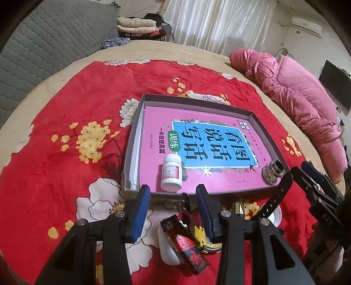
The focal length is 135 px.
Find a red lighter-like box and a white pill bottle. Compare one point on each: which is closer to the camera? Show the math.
Red lighter-like box: pixel (186, 241), depth ≈ 12.6 cm
White pill bottle: pixel (172, 173), depth ≈ 16.3 cm
Comparison: 12.6 < 16.3
Closer: red lighter-like box
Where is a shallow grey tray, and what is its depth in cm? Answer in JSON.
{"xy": [197, 101], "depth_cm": 30.1}
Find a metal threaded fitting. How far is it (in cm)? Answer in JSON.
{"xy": [273, 173], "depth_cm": 19.9}
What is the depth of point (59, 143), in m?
0.18
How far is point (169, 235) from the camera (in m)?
0.13
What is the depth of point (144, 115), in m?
0.27
